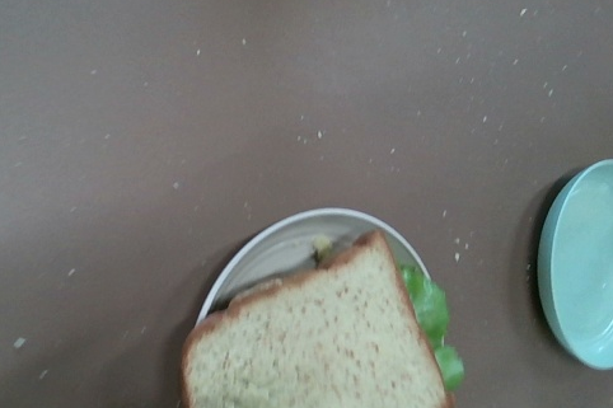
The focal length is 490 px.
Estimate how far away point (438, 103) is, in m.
0.39
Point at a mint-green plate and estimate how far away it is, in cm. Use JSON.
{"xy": [594, 242], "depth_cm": 48.5}
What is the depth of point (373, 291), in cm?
28.5
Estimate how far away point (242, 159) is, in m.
0.31
